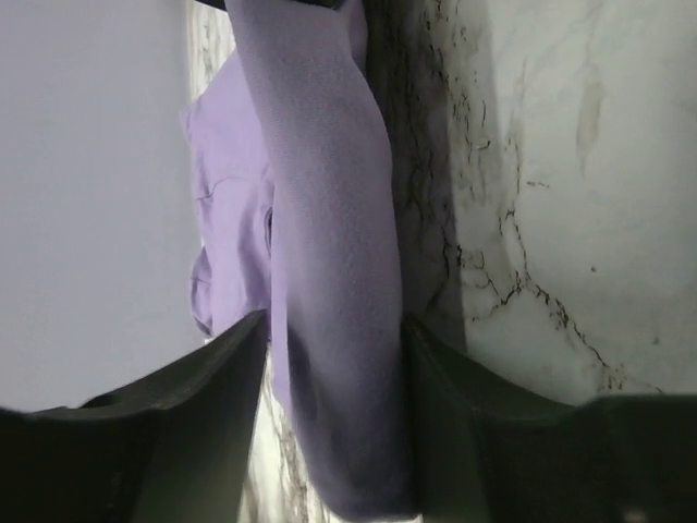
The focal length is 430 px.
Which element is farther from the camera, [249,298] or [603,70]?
[249,298]

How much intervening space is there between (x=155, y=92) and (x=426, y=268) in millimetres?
550

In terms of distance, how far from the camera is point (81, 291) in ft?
1.701

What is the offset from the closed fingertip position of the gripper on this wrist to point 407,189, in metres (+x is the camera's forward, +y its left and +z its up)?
(0.013, -0.028, 0.048)

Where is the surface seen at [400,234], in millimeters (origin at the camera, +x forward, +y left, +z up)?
(168, -19, 12)

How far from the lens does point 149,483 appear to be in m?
0.062

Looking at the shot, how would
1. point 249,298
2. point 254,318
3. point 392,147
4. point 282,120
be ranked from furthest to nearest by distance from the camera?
point 249,298
point 392,147
point 254,318
point 282,120

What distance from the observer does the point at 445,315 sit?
0.481ft

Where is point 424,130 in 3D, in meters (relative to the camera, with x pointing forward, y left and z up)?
(0.152, -0.026, 0.049)

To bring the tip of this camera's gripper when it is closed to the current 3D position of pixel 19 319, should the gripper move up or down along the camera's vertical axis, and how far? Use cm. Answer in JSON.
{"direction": "down", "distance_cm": 4.3}

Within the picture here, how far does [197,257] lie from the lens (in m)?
0.579

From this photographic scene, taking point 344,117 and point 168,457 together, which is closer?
point 168,457

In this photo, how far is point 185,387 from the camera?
82mm

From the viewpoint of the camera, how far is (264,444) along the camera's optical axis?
0.349m

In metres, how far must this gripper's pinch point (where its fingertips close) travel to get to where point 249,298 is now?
0.147

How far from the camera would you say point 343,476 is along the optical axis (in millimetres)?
121

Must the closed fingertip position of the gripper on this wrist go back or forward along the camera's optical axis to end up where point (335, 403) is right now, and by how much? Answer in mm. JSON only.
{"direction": "back", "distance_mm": 29}

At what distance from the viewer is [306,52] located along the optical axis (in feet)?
0.366

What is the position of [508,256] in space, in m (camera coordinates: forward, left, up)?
(0.122, -0.045, 0.003)

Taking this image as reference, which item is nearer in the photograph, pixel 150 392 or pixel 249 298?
pixel 150 392

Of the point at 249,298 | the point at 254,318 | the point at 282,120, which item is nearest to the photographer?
the point at 282,120

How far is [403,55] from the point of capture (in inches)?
6.28

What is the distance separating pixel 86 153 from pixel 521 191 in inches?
22.17

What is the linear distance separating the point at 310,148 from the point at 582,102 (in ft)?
0.220

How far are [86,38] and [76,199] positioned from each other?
20.1cm

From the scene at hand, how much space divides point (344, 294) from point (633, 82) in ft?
0.270
